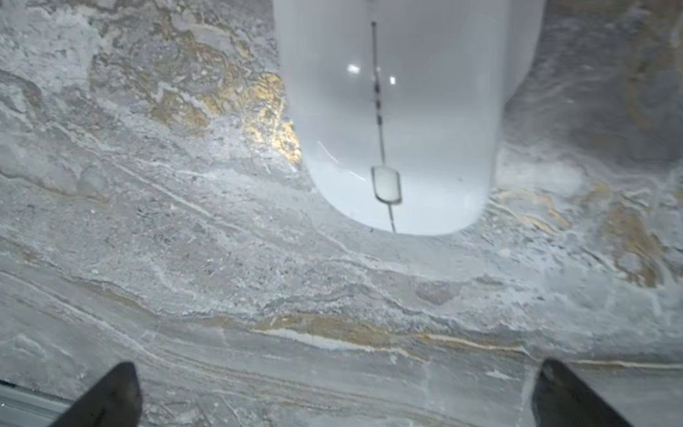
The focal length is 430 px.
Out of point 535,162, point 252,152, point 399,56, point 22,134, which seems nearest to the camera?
point 399,56

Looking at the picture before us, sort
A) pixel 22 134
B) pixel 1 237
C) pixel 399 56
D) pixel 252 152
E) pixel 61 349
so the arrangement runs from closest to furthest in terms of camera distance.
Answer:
pixel 399 56, pixel 252 152, pixel 22 134, pixel 1 237, pixel 61 349

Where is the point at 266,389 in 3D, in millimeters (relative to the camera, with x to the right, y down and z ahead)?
(-38, 80, 232)

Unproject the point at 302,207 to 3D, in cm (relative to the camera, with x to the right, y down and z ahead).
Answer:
(-1.5, -0.3, 16.5)

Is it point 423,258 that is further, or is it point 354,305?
point 354,305

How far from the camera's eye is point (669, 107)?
115mm

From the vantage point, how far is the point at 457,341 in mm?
181

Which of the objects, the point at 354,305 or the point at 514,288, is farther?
the point at 354,305

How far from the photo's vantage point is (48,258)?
22.4 centimetres

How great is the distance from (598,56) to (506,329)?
99 mm

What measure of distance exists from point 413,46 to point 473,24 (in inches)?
0.53

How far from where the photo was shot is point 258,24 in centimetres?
13.1

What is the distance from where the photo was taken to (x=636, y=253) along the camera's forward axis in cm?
14.0

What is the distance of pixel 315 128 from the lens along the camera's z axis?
113 mm

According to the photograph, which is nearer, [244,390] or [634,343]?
[634,343]

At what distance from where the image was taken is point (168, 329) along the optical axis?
228mm

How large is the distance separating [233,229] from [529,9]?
5.18 inches

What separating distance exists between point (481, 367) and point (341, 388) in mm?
67

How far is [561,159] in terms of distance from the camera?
13.0 centimetres

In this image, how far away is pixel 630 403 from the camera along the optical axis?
173 mm

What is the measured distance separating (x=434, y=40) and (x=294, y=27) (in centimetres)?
3.4

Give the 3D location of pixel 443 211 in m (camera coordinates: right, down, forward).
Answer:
(0.028, -0.001, 0.120)

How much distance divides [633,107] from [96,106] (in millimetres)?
186
